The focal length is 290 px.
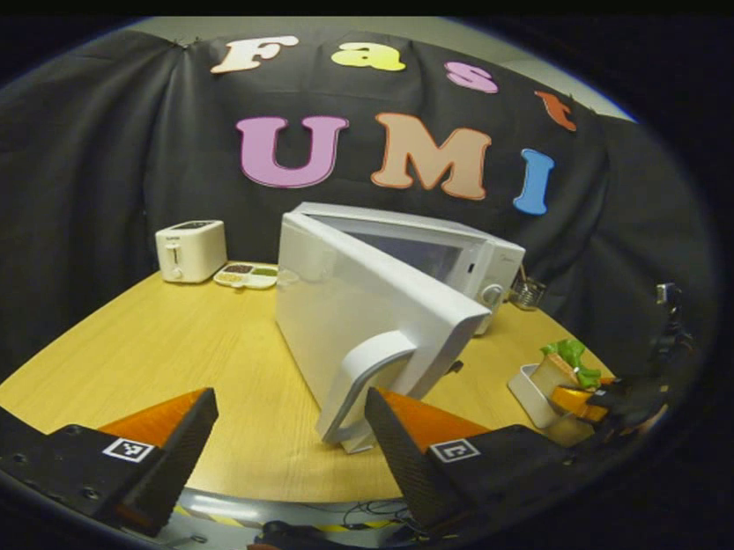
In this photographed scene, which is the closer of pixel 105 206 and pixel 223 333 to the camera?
pixel 223 333

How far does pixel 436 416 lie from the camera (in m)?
0.115

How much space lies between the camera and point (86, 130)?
0.340 metres

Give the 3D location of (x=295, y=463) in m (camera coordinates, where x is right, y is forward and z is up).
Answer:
(-0.056, 0.209, -0.208)

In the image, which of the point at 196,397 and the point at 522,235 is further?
the point at 522,235

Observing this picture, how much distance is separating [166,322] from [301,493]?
384 millimetres

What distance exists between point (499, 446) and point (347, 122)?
0.775 meters

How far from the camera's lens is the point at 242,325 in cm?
43.5

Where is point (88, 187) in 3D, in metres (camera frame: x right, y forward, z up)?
(-0.678, 0.416, 0.286)

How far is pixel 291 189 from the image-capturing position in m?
0.712

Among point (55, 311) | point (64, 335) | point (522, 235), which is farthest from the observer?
point (522, 235)

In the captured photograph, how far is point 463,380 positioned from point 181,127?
0.954 meters

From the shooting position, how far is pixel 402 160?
0.707m

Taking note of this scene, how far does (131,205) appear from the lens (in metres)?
0.579

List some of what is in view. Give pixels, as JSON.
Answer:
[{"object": "door handle", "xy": [360, 384]}]

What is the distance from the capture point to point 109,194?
491 millimetres

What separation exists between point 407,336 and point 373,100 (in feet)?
2.392

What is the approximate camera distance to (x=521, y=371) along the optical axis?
0.367m
